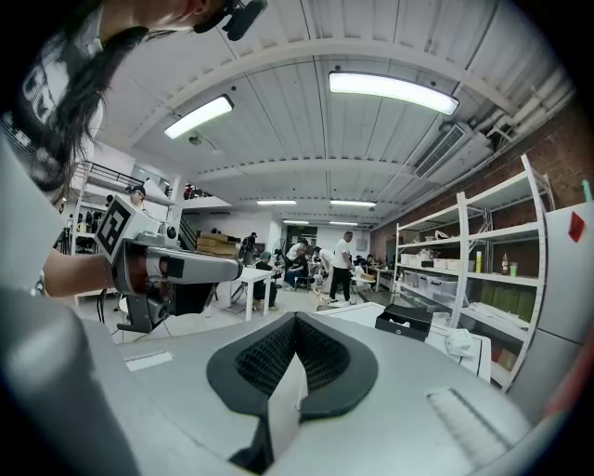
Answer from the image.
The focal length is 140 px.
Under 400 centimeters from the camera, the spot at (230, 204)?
no
